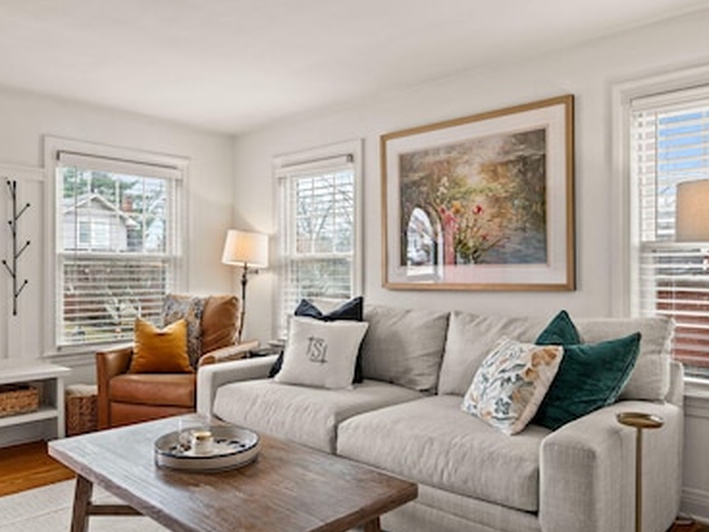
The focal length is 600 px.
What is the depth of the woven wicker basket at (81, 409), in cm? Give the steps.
Endpoints: (80, 383), (81, 434)
True size ≈ 33.5 cm
Size in the image = √((81 − 80)² + (434 − 383)²) = 51 px
Depth = focal length × true size ÷ size in the image = 600 × 33.5 ÷ 51 = 394.1 cm
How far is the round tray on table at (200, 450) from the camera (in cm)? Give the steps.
Endpoints: (153, 447), (259, 447)
True size ≈ 37.2 cm
Size in the image = 259 − 153 = 106 px
Depth = focal length × true size ÷ size in the image = 600 × 37.2 ÷ 106 = 210.6 cm
